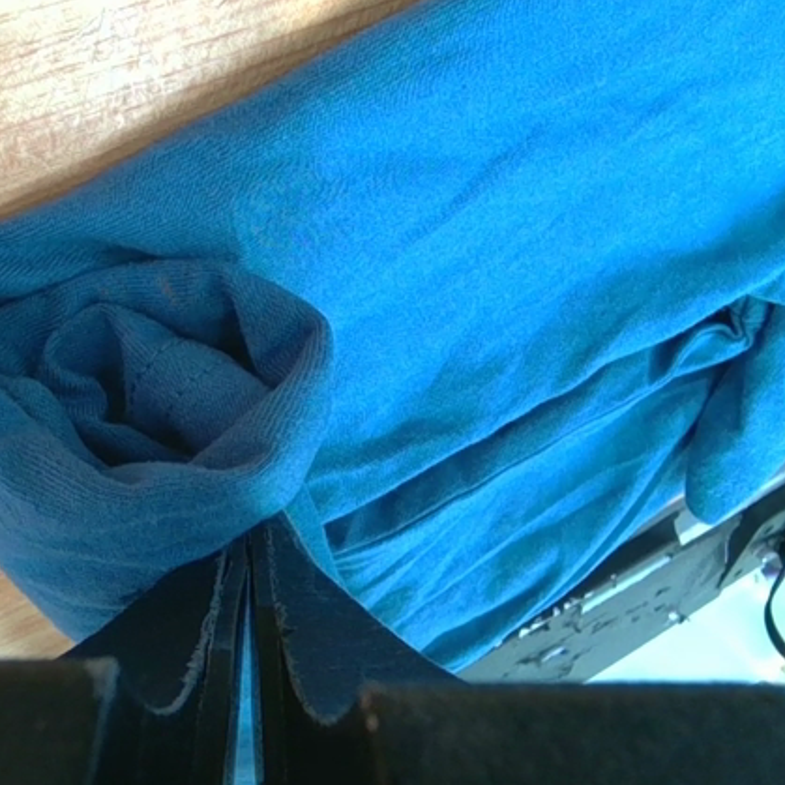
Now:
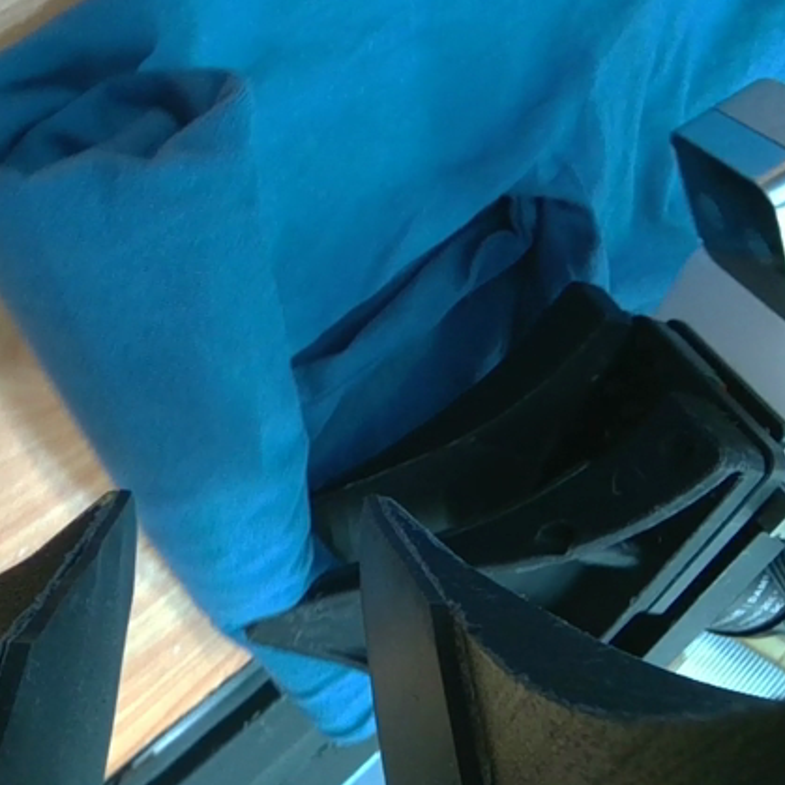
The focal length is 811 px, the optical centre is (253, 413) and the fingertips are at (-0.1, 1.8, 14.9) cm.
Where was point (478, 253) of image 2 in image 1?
[685, 347]
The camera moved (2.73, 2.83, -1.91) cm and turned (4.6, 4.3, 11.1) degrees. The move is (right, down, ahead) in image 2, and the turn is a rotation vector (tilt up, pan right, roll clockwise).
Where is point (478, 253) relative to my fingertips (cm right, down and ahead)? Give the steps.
Same point in image 1: (685, 347)
Lens distortion: small
With the camera's turn undone = (685, 347) rotated by (-4.6, -4.3, -11.1) degrees = (594, 340)
Shift in x = 594 - 478 = 116 px
Pixels from centre = 594 - 253 = 341 px
Depth = (focal length · move right - pixels from centre · move ahead) / shift = (811 · 2.73 - 341 · (-1.91)) / 116 = (2214.03 - (-651.31)) / 116 = 2865.34 / 116 = 24.7 cm
Right of the camera = (x - centre x) · depth / focal length = (478 - 253) · 24.7 / 811 = 6.9 cm
Down from the camera = (y - centre y) · depth / focal length = (253 - 413) · 24.7 / 811 = -4.9 cm
Offset = (right, down, depth) - fingertips = (6.9, -4.9, 24.7) - (-0.1, 1.8, 14.9) = (7.0, -6.7, 9.8) cm
Between the fingers? no
